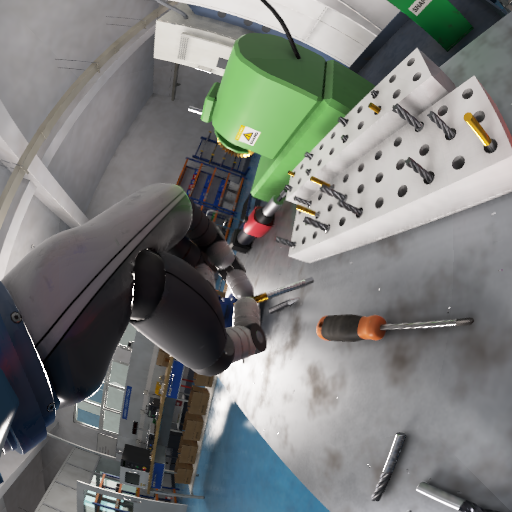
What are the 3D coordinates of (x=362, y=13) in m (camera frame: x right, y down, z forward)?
(0.388, -0.884, 0.550)

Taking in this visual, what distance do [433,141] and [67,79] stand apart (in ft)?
17.217

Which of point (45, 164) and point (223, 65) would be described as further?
point (45, 164)

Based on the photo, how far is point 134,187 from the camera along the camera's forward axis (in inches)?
254.62

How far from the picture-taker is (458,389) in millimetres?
133

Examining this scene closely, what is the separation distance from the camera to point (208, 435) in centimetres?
323.0

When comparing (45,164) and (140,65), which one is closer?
(45,164)

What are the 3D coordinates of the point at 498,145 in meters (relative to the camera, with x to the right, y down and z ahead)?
(0.177, -0.081, 0.109)

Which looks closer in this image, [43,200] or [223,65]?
[223,65]

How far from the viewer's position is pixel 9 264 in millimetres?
2937

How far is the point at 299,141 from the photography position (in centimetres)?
54.5

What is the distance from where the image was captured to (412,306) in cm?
21.3

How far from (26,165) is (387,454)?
3640 millimetres

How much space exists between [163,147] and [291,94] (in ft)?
25.604

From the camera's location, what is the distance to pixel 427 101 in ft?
0.598

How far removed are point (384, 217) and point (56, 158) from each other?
5.576 m

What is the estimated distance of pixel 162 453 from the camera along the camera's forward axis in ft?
8.811

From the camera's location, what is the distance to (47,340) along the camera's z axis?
0.053 metres

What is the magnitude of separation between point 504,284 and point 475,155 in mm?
102

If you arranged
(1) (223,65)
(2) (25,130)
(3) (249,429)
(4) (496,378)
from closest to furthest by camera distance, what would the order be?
(4) (496,378), (1) (223,65), (3) (249,429), (2) (25,130)

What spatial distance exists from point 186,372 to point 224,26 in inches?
272.39

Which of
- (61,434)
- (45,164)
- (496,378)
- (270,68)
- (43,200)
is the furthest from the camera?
(61,434)

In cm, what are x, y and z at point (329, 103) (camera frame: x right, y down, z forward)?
(14.5, -30.0, 41.8)
